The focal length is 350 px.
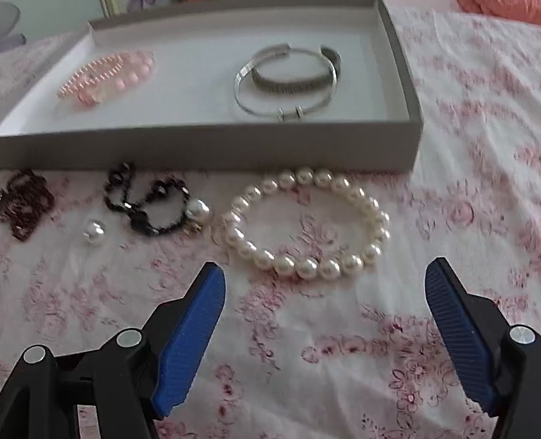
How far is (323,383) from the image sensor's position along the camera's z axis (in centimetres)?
12.2

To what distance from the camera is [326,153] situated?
0.17 m

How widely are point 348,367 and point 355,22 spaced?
0.966 feet

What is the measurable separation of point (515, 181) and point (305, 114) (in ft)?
0.44

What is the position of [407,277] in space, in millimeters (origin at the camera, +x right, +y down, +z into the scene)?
(58, 26, 143)

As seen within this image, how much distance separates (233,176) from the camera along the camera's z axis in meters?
0.19

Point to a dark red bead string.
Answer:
[24, 206]

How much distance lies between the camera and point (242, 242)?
6.27 inches

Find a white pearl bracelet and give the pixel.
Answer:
(306, 226)

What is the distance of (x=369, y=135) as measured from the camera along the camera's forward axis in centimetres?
15.9

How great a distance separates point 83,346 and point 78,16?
152.2 cm

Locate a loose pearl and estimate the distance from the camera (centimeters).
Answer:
(94, 231), 17.0 centimeters

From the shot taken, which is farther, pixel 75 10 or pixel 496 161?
pixel 75 10

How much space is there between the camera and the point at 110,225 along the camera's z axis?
0.18 meters

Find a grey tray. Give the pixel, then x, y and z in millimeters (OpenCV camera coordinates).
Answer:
(200,145), at (-37, -37, 178)

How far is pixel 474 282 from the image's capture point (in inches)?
5.30

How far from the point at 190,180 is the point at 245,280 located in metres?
0.07

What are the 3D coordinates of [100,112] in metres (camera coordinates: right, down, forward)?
(-0.139, -0.080, 0.254)

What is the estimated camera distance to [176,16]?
0.32 m

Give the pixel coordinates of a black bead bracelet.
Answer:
(149,203)

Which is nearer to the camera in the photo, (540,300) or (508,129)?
(540,300)

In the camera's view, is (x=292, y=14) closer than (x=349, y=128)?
No
